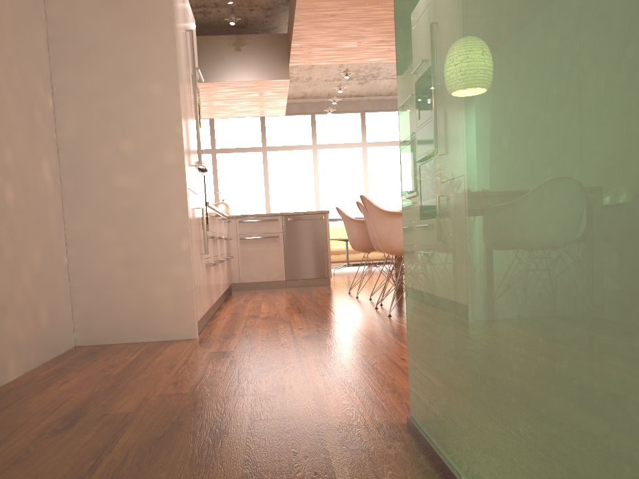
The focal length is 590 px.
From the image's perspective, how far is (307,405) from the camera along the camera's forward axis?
1939mm

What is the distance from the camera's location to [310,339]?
10.7ft

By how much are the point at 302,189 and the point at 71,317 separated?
897 centimetres

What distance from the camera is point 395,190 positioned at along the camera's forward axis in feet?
40.6

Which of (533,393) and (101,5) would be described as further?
(101,5)

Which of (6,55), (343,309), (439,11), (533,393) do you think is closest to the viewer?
(533,393)

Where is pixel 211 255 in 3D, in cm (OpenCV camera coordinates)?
(-86, 13, 467)

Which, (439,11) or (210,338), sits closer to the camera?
(439,11)

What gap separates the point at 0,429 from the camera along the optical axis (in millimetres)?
1829

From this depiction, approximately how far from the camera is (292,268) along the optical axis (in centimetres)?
705

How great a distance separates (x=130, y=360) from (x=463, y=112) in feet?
7.58

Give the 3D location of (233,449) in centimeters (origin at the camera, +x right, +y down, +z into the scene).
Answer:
(-23, 57, 154)

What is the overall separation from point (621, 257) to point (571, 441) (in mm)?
272

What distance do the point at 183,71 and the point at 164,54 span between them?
0.23m

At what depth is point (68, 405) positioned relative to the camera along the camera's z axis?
209 cm

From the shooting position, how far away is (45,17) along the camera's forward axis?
3.45 metres

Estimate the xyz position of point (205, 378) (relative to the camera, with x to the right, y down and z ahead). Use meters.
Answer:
(-0.47, 0.58, 2.41)

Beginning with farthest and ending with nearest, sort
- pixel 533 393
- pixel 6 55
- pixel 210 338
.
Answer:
pixel 210 338
pixel 6 55
pixel 533 393

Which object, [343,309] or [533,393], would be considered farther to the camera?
[343,309]

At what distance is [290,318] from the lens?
166 inches

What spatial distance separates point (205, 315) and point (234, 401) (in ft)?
6.95

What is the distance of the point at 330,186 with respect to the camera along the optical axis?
12.2 m

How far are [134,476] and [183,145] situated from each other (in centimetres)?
242
